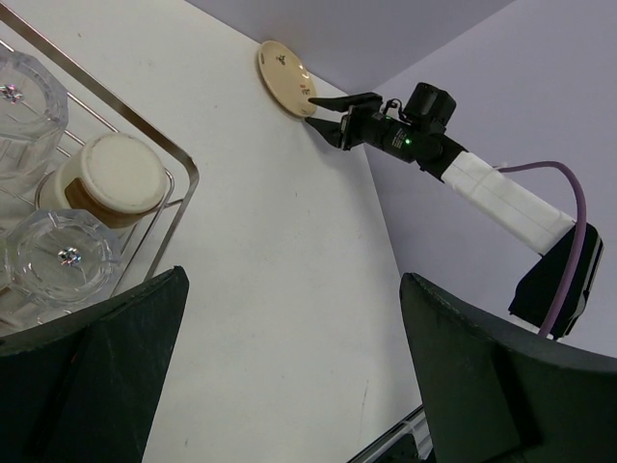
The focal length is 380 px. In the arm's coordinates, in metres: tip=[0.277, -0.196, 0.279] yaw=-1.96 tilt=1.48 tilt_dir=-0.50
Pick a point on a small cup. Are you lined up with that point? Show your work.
Small cup: pixel (114, 178)
Going straight down, the gripper lands at: (51, 368)
Error right in the picture ≈ -0.033 m (as if seen from straight overhead; perspective puts the point's pixel right of the landing spot)
Error up in the picture ≈ 0.111 m
Picture right, in the arm's axes = (cos(yaw), sin(yaw)) = (cos(-1.96), sin(-1.96)) = (-0.379, -0.925)
Picture up, in the arm's axes = (-sin(yaw), cos(yaw)) = (0.925, -0.379)
Move = error right × picture right + error up × picture up = -0.033 × (-0.379, -0.925) + 0.111 × (0.925, -0.379) = (0.115, -0.012) m
New position = tip + move = (0.277, -0.196) + (0.115, -0.012) = (0.392, -0.208) m
Length of the move = √(0.115² + (-0.012)²) = 0.116 m
Lined up (within 0.02 m)? 0.116 ≥ 0.02, so no
